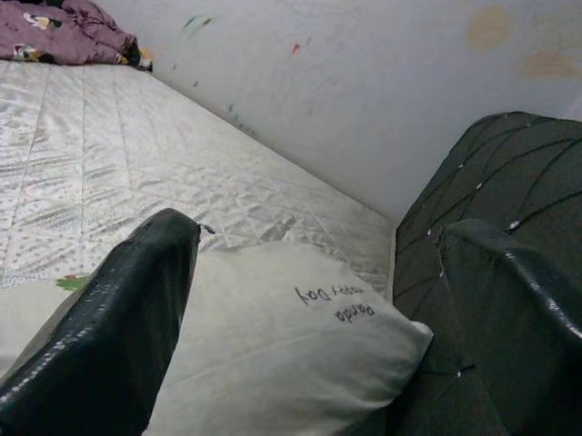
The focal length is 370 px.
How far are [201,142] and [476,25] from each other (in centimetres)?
95.8

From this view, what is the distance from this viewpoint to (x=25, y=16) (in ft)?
4.18

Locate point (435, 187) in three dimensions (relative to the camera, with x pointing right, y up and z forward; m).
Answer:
(0.455, 0.086, 1.192)

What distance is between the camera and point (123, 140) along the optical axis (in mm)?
965

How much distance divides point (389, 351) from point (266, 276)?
8.12 inches

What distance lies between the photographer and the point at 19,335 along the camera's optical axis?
323mm

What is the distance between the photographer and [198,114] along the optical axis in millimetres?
1417

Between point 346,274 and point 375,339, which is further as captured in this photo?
point 346,274

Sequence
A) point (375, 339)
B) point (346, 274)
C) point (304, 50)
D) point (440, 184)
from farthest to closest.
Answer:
point (304, 50) → point (440, 184) → point (346, 274) → point (375, 339)

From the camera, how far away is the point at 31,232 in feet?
1.89

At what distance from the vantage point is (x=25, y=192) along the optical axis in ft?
2.11

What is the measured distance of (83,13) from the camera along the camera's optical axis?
4.865 ft

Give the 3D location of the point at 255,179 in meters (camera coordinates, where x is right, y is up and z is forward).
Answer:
(-0.114, 0.110, 1.175)

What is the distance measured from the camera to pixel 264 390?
1.176ft

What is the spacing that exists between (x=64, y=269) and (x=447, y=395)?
1.843ft

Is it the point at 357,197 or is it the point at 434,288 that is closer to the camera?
the point at 434,288

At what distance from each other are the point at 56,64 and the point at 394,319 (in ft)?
4.13
